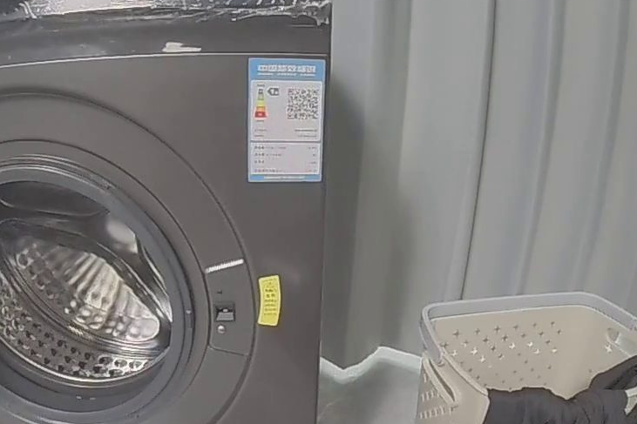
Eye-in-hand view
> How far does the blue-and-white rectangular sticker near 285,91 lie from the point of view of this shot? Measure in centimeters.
Approx. 38.6 cm.
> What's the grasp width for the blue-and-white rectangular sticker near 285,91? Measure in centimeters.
Approx. 6.7 cm.
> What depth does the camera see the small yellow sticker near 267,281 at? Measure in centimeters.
Approx. 44.3 cm.
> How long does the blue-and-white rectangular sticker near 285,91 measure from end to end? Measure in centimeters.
Approx. 10.9 cm.
